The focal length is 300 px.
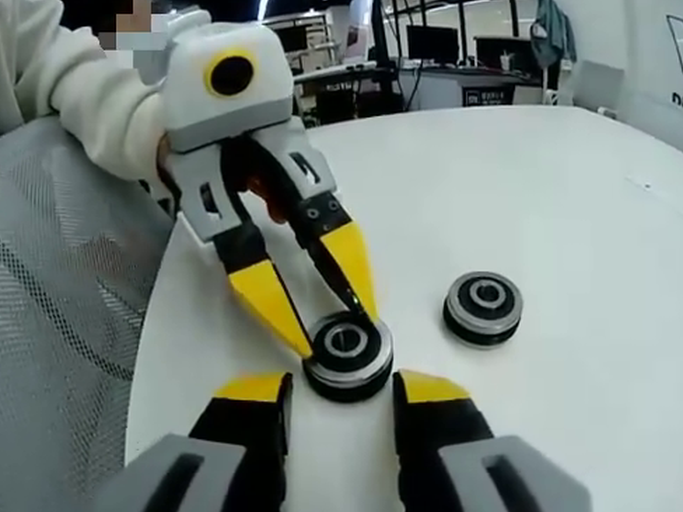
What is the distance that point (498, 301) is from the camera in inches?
5.16

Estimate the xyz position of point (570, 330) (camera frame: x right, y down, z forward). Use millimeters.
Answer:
(130, 45, 128)

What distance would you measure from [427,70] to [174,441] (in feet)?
8.275

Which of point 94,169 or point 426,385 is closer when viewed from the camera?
point 426,385

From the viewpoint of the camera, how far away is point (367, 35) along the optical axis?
1.889ft

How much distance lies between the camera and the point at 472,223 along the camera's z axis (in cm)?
22.4

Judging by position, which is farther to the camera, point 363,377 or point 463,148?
point 463,148

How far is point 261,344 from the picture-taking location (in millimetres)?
156

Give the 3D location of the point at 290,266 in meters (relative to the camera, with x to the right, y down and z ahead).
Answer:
(-0.036, 0.008, 0.209)

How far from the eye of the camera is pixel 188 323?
0.172 metres

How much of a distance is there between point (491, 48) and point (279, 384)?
362.1 centimetres

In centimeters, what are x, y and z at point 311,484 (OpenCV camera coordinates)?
(-1.1, 9.3, 9.3)

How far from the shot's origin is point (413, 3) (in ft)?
11.533

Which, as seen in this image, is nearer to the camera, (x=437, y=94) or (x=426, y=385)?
(x=426, y=385)

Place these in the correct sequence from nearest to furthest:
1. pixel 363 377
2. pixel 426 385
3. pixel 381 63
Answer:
pixel 426 385 → pixel 363 377 → pixel 381 63

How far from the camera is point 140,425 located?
0.366ft

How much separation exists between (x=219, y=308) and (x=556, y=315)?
8.29 inches

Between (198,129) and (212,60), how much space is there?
3.9 centimetres

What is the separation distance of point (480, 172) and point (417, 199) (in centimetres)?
10.2

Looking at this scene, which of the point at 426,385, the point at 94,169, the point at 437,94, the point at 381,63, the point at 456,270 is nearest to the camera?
the point at 426,385

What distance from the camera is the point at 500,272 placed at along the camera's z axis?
0.176m

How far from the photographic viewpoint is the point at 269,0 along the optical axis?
3.562 m

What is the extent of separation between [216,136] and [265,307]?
0.321 feet
